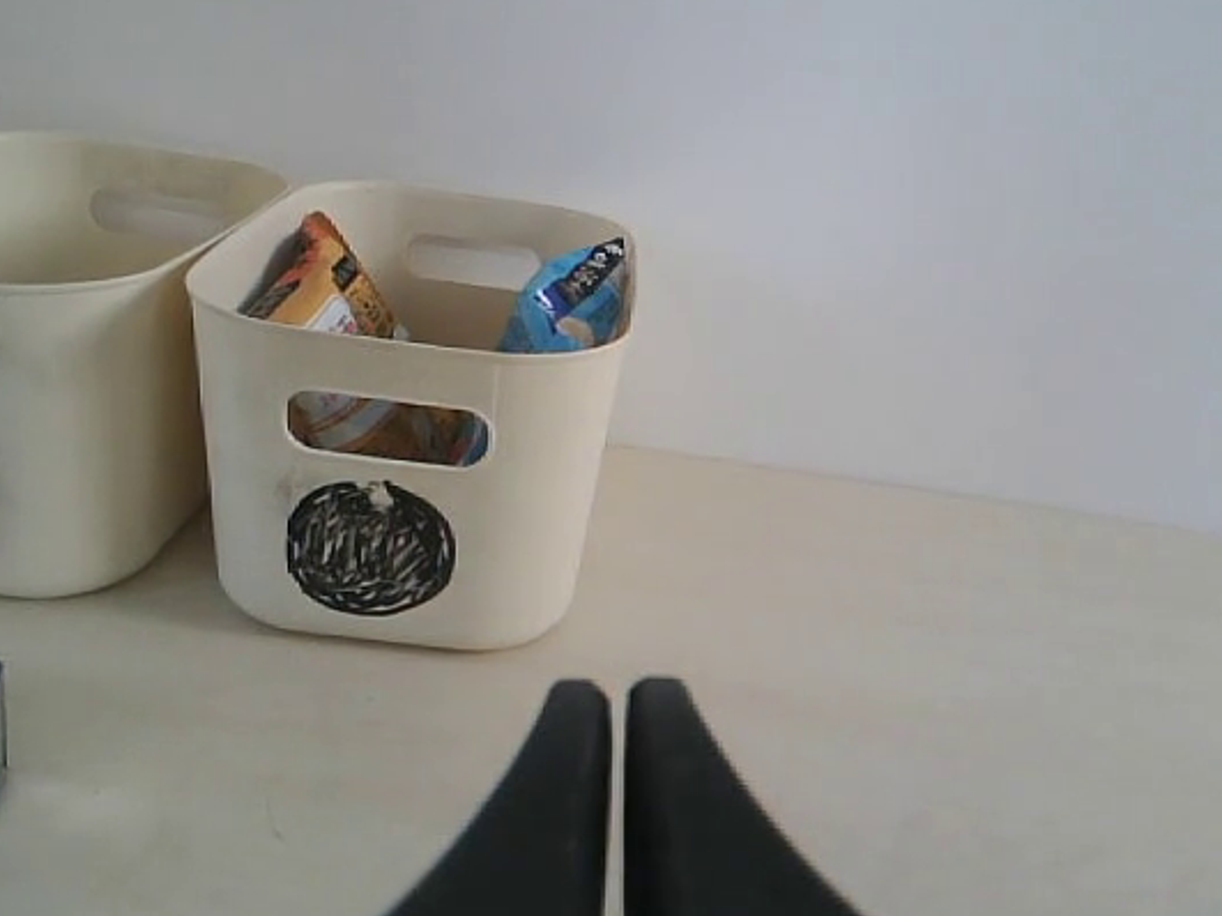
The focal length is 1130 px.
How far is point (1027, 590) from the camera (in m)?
0.604
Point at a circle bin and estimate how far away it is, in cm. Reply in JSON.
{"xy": [477, 546], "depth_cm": 45.6}
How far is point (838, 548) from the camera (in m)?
0.619
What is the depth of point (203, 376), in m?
0.441
